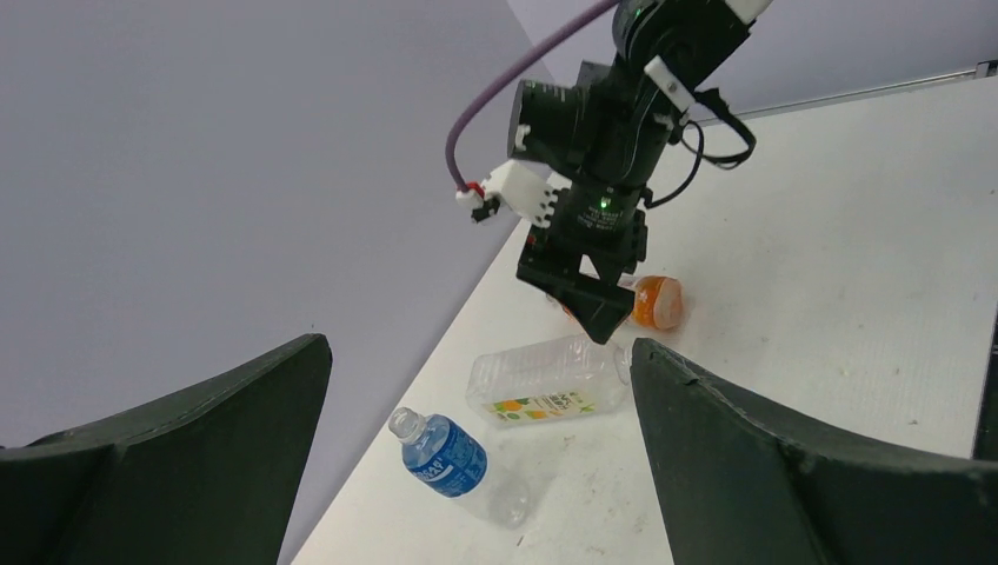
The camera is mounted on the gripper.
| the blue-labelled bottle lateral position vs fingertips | left 4.6cm |
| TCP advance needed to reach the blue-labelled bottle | 10.4cm |
